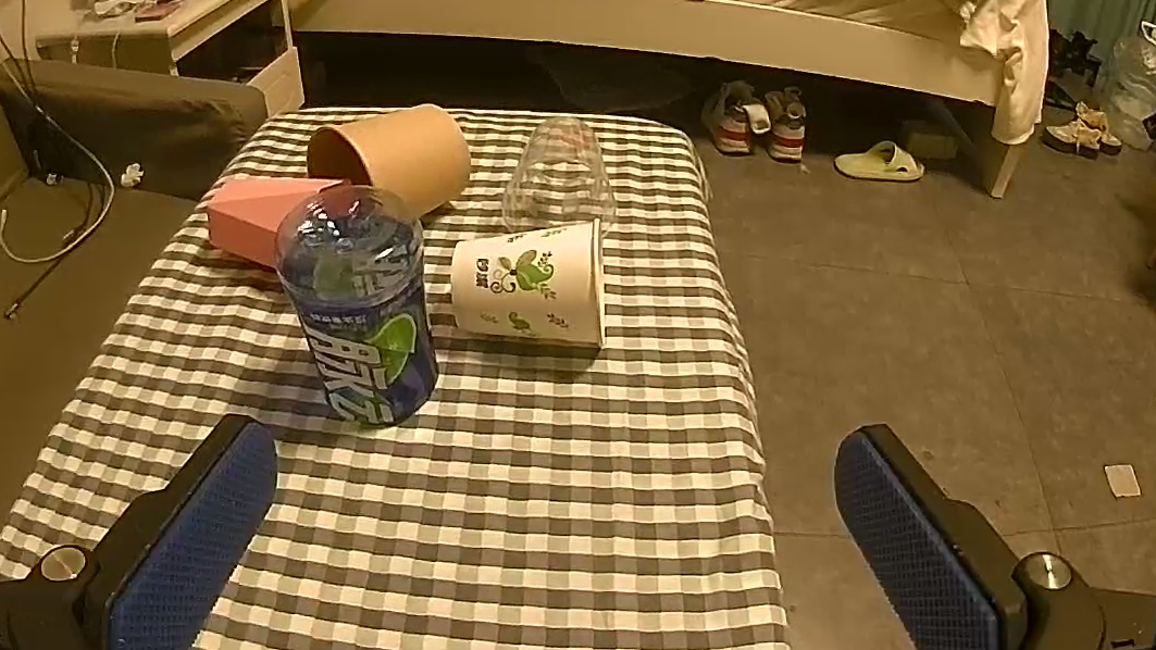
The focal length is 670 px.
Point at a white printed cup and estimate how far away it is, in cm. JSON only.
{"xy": [533, 282], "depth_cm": 35.4}
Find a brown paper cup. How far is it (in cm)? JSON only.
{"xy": [411, 154], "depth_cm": 43.2}
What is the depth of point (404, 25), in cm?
149.6
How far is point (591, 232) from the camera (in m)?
0.366
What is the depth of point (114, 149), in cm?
86.0
